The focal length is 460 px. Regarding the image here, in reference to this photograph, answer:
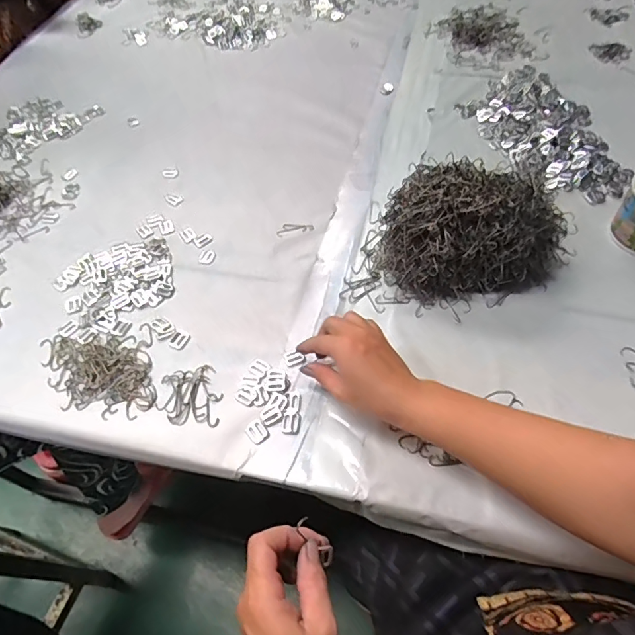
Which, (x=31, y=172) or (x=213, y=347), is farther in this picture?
(x=31, y=172)

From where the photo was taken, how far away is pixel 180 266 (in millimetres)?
591

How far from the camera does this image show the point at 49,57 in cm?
89.2

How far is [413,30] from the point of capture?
92.0cm

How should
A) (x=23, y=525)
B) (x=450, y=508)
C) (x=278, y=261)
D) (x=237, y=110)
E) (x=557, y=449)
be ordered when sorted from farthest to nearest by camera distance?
1. (x=23, y=525)
2. (x=237, y=110)
3. (x=278, y=261)
4. (x=450, y=508)
5. (x=557, y=449)

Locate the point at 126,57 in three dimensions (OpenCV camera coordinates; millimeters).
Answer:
(-370, -504, 889)

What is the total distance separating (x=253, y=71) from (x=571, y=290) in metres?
0.677

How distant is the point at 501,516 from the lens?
41.6 centimetres

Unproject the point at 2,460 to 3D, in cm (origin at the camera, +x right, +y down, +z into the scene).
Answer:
(-46.6, 21.2, 67.9)

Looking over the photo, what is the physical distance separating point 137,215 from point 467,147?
1.659ft

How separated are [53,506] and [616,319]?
129.8 cm

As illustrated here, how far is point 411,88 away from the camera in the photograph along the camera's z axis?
0.809 m

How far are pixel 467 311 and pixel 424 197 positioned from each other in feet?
0.463

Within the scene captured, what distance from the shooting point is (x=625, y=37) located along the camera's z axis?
0.853 m

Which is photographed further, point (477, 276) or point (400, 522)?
point (477, 276)

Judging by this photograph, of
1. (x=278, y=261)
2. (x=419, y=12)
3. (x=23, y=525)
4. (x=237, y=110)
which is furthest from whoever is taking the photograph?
(x=23, y=525)

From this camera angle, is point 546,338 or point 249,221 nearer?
point 546,338

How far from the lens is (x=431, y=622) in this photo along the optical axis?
41.5cm

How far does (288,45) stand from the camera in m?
0.908

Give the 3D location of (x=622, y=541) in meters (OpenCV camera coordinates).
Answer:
(0.213, 0.157, 0.321)

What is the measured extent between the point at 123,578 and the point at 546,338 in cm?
110.8

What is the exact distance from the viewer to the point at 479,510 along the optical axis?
0.418m

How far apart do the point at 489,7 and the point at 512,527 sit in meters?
1.040
